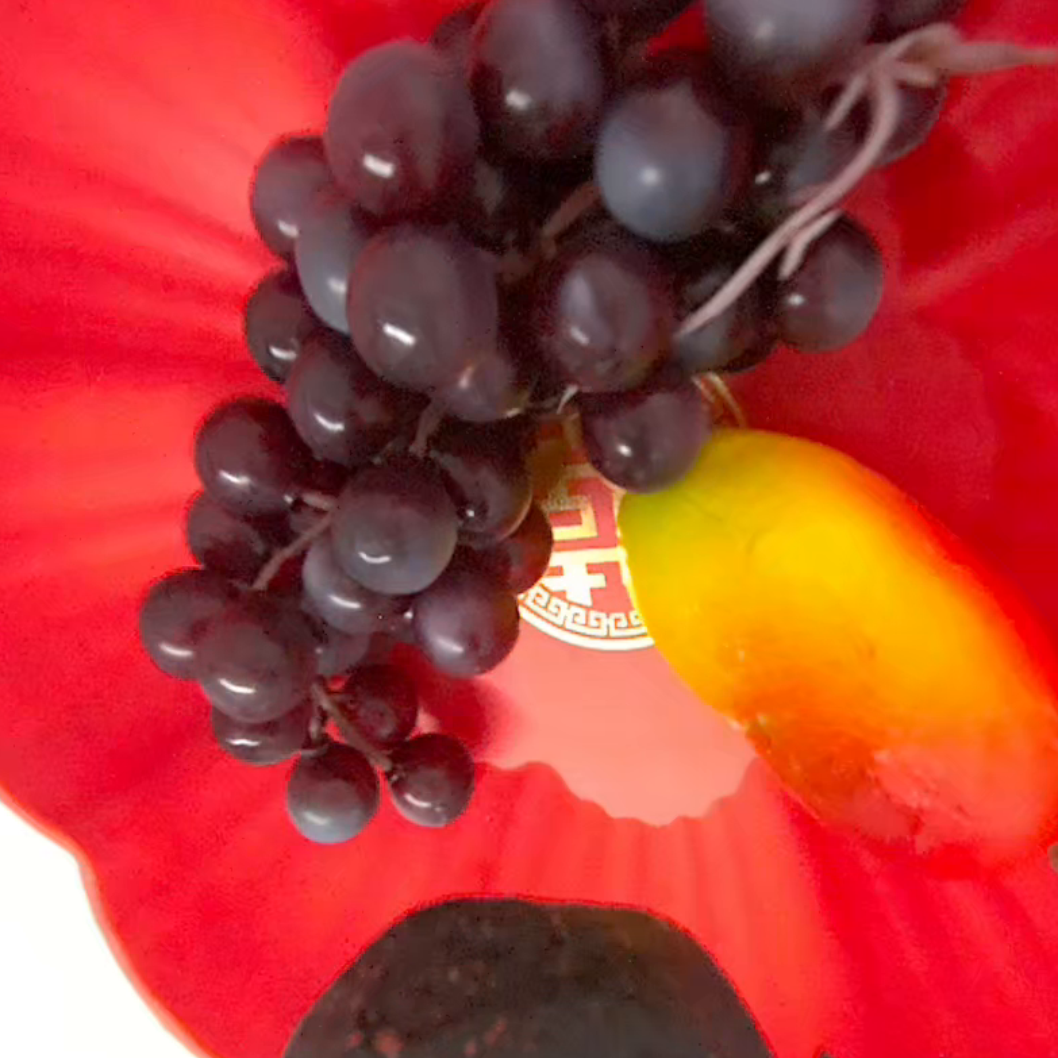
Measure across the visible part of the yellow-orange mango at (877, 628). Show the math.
Actual size ≈ 3.7 cm
Edges: (754, 744), (950, 560)
Apparent size = √((950 − 754)² + (744 − 560)²) = 269 px
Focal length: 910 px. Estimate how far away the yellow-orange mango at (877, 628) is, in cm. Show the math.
Distance = focal length × actual size ÷ apparent size = 910 × 3.7 ÷ 269 = 12.5 cm
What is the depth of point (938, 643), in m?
0.123
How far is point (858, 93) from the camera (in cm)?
10.3
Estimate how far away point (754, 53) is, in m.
0.098
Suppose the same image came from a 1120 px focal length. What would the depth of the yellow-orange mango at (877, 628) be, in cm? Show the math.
Distance = focal length × actual size ÷ apparent size = 1120 × 3.7 ÷ 269 = 15.4 cm
